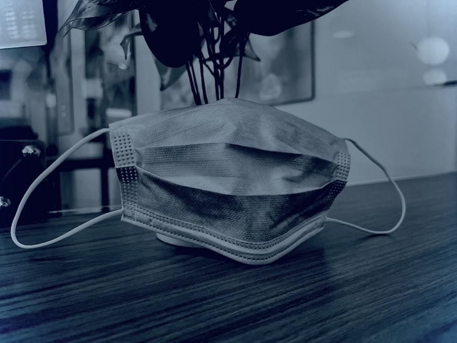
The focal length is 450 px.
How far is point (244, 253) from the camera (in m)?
0.301
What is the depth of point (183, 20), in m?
0.343
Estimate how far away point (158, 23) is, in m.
0.348
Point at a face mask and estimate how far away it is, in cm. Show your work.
Location: (225, 178)
Endpoints: (44, 173), (397, 186)
Size in the image = √((397 − 44)² + (186 − 173)²) = 353 px
True size ≈ 24.0 cm
Distance from the camera = focal length × true size ÷ size in the image = 450 × 24.0 ÷ 353 = 30.6 cm
